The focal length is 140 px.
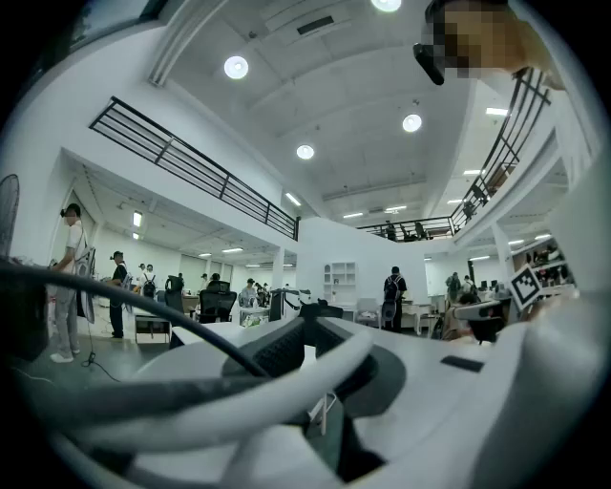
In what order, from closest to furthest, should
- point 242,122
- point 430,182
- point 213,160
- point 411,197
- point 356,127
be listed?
point 213,160 → point 242,122 → point 356,127 → point 430,182 → point 411,197

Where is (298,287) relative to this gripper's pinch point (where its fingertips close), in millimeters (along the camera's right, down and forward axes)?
(-285, 1369, 4461)

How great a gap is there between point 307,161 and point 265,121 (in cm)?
225.2

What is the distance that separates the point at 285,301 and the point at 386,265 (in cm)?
277.8

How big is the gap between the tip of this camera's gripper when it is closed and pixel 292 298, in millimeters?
3606

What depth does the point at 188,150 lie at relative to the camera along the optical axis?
218.1 cm

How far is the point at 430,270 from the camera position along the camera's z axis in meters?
4.474

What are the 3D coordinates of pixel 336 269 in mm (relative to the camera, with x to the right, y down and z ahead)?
(864, 737, 4089)

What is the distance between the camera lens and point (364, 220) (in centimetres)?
825.2

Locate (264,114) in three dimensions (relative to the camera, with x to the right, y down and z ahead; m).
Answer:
(-1.353, -4.224, 3.595)

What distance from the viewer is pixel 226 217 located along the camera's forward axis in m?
2.863

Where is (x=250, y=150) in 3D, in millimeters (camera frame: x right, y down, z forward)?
(-1661, -2789, 3645)

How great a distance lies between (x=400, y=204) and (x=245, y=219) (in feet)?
25.555

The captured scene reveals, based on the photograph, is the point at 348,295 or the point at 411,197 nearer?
the point at 348,295

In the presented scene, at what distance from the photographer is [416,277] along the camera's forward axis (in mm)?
3127

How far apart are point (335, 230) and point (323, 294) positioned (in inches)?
79.52

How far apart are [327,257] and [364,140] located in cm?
438.0

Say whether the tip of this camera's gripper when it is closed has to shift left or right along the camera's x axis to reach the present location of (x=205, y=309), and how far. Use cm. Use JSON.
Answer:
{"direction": "left", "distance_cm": 131.4}

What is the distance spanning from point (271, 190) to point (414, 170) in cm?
613.8

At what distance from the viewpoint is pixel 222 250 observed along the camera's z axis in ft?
15.956

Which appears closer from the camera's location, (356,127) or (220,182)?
(220,182)

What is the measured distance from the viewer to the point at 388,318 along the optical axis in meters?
2.631

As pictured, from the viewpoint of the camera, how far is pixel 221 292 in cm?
167.5

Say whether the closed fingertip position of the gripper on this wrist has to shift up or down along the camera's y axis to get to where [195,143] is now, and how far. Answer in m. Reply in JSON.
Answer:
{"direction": "up", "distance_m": 2.319}

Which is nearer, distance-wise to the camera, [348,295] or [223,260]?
[348,295]

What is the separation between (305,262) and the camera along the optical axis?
4723 mm

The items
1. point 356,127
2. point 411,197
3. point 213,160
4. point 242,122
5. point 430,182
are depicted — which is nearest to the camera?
point 213,160
